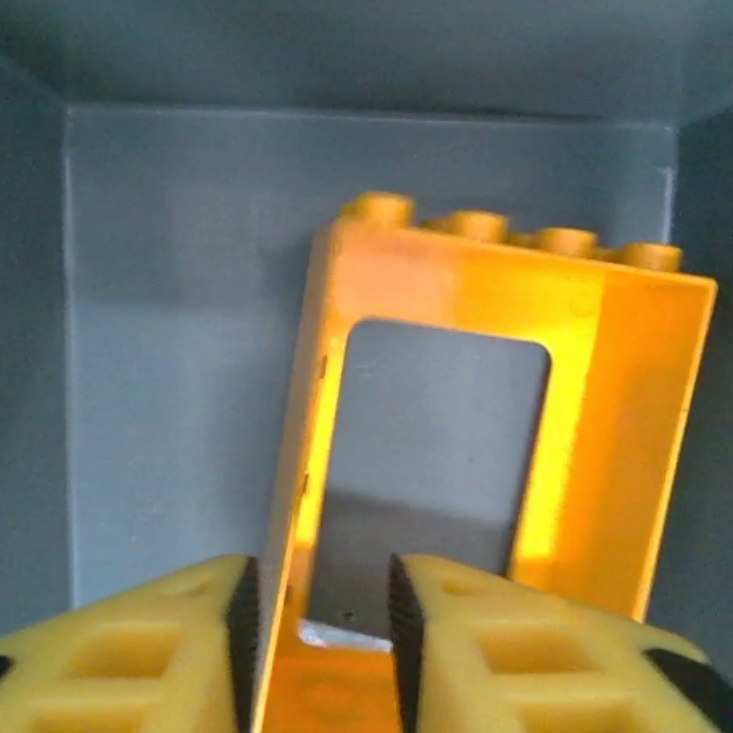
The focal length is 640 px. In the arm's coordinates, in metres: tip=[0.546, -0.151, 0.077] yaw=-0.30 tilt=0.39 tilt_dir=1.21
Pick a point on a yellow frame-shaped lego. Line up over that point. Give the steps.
Yellow frame-shaped lego: at (619, 413)
Spot straight below the gripper: (318, 496)
Error right in the picture ≈ 0.059 m
Error up in the picture ≈ 0.020 m
Picture right, in the arm's axes = (cos(yaw), sin(yaw)) = (cos(-0.30), sin(-0.30)) = (0.955, -0.296)
Picture up, in the arm's axes = (-sin(yaw), cos(yaw)) = (0.296, 0.955)
Move = error right × picture right + error up × picture up = 0.059 × (0.955, -0.296) + 0.020 × (0.296, 0.955) = (0.062, 0.002) m
New position = tip + move = (0.546, -0.151) + (0.062, 0.002) = (0.608, -0.149) m
Length of the move = √(0.062² + 0.002²) = 0.062 m
Lined up before moving (within 0.02 m)? 0.062 ≥ 0.02, so no
